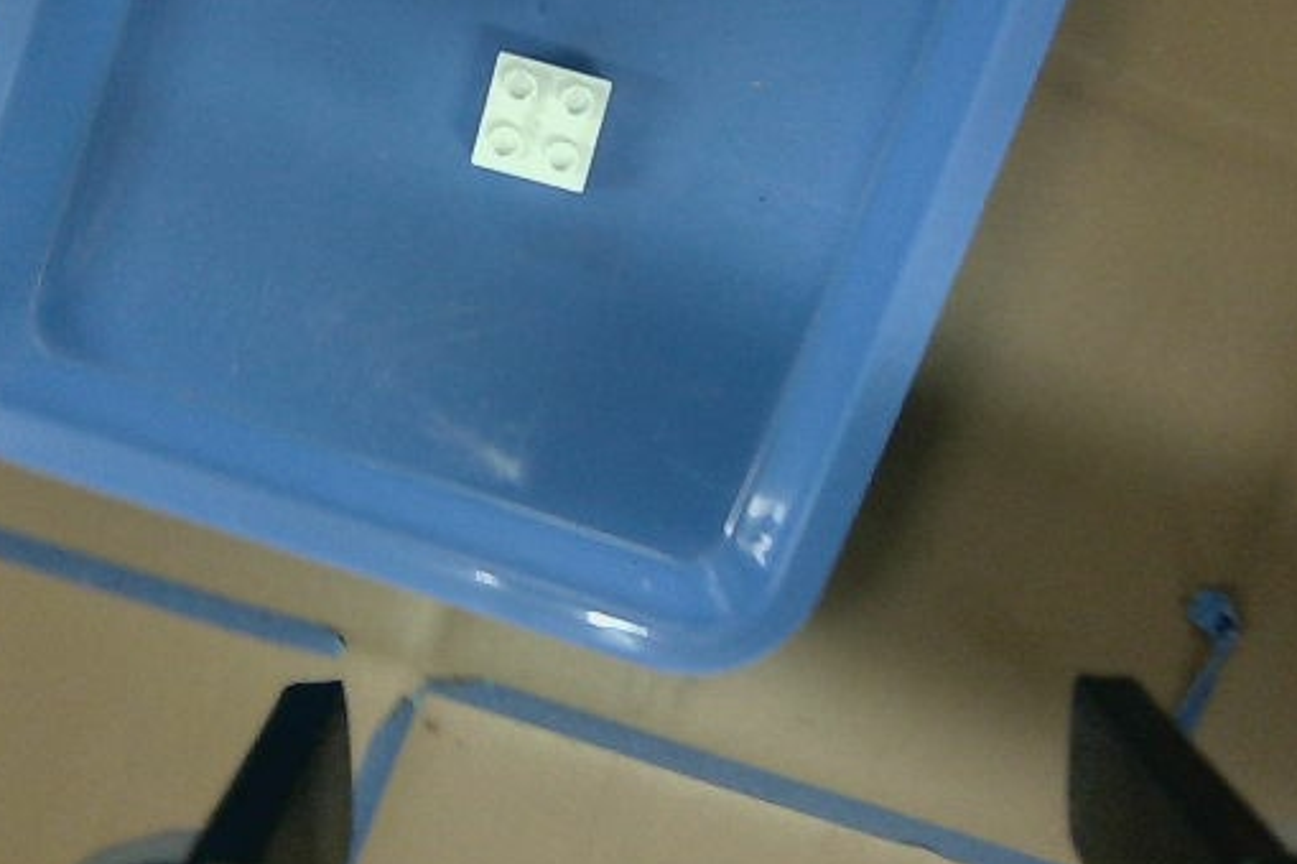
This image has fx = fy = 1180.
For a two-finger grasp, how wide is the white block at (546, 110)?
1.4in
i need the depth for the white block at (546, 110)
14.2in
